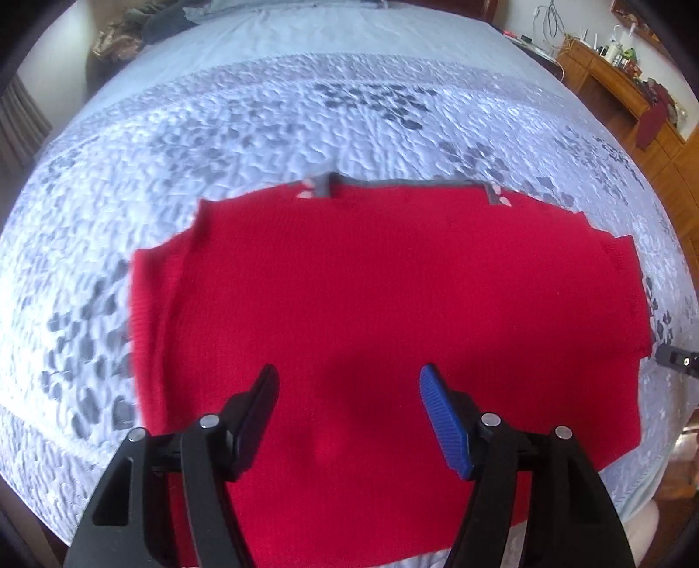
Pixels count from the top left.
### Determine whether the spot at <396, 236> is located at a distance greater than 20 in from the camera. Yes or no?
No.

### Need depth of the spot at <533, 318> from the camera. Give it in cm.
16.9

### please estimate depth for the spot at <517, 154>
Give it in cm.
26.2

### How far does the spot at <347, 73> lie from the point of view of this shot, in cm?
32.9

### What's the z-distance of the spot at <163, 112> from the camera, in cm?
27.3

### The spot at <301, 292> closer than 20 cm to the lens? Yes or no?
Yes.

